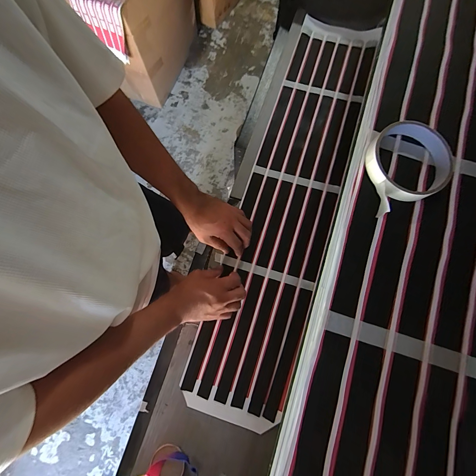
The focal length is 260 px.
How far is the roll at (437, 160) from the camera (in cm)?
27.6
